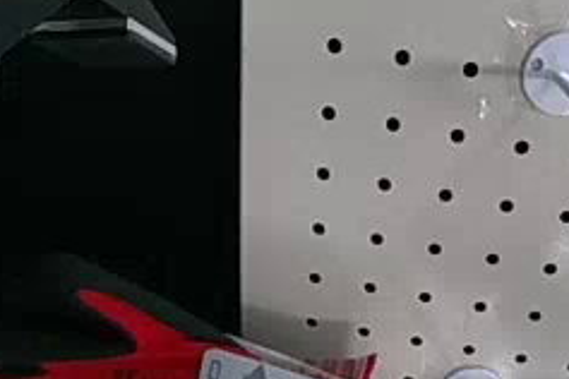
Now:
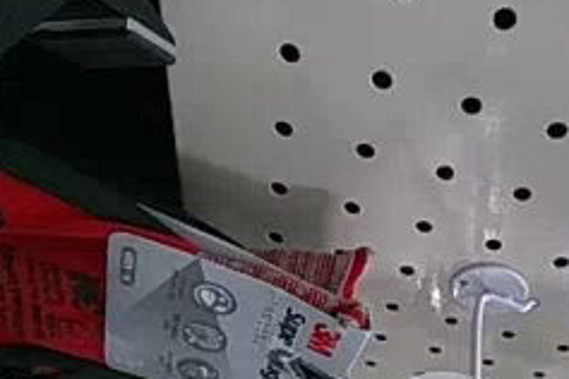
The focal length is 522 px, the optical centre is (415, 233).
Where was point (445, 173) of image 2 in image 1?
[425, 298]
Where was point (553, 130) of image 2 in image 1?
[491, 260]
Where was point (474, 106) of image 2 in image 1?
[436, 249]
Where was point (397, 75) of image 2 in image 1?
[385, 234]
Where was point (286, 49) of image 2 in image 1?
[317, 226]
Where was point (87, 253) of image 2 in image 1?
[186, 369]
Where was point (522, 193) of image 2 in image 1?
[479, 306]
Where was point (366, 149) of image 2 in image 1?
[370, 287]
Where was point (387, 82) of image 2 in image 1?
[380, 240]
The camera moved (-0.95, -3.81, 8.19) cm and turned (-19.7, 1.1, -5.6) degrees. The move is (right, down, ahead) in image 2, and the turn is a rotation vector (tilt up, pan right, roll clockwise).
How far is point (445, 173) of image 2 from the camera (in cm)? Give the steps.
Match in image 1: (425, 298)
Lens distortion: small
With the camera's turn undone = (425, 298) rotated by (19.7, -1.1, 5.6) degrees = (417, 117)
Parallax in y = 117 − 173 = -56 px
Pixels from centre = 117 − 233 = -116 px
Depth = (focal length × move down − pixels from centre × move ahead) / parallax = (522 × (-3.81) − (-116) × 8.19) / (-56) = (-1988.82 − (-950.04)) / (-56) = -1038.78 / (-56) = 18.5 cm
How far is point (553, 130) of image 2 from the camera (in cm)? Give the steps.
Match in image 1: (491, 260)
Lens distortion: small
With the camera's turn undone = (491, 260) rotated by (19.7, -1.1, 5.6) degrees = (490, 84)
Parallax in x = 490 − 553 = -63 px
Pixels from centre = 490 − 415 = 75 px
Depth = (focal length × move right − pixels from centre × move ahead) / parallax = (522 × (-0.95) − 75 × 8.19) / (-63) = (-495.9 − 614.25) / (-63) = -1110.15 / (-63) = 17.6 cm
